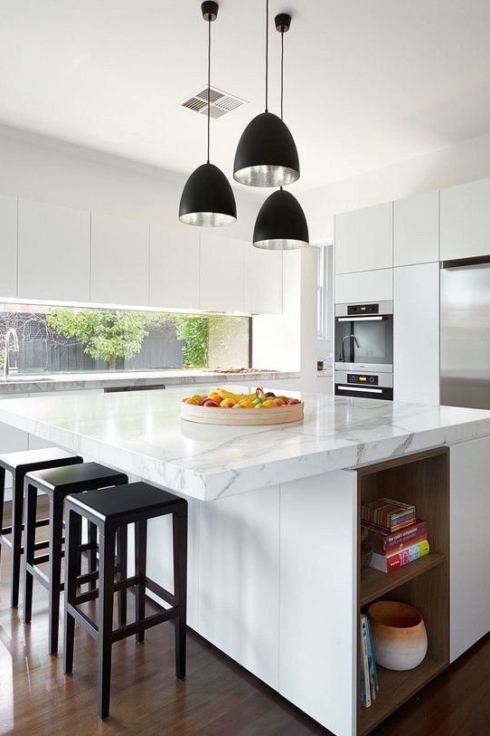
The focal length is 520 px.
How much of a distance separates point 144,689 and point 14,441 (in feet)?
7.58

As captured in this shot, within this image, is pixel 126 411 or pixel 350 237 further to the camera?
pixel 350 237

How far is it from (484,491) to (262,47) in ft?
8.02

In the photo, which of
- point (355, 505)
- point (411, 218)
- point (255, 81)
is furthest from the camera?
point (411, 218)

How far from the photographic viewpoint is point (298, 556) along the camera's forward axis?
1.64 meters

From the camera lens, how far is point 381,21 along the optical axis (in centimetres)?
250

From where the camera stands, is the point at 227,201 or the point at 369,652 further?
the point at 227,201

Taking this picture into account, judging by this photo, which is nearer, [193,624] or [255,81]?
[193,624]

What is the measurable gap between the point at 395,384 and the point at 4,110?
3.46 meters

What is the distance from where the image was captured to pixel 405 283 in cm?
394

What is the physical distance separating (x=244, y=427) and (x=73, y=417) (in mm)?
683

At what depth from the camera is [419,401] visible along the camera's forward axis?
391cm

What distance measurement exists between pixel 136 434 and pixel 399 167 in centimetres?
381

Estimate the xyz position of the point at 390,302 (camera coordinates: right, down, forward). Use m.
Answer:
(1.14, -0.51, 4.06)

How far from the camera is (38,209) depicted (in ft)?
12.4

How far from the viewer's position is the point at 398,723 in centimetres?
163

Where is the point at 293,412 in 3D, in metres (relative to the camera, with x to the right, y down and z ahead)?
(0.18, 0.16, 1.91)

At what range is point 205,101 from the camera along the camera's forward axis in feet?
11.1

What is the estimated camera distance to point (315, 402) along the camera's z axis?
8.75 feet

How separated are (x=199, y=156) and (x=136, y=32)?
177cm

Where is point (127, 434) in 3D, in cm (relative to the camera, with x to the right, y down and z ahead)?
(-37, 21, 165)

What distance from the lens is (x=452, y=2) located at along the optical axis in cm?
236

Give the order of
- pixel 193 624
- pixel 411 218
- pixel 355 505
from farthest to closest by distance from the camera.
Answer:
1. pixel 411 218
2. pixel 193 624
3. pixel 355 505
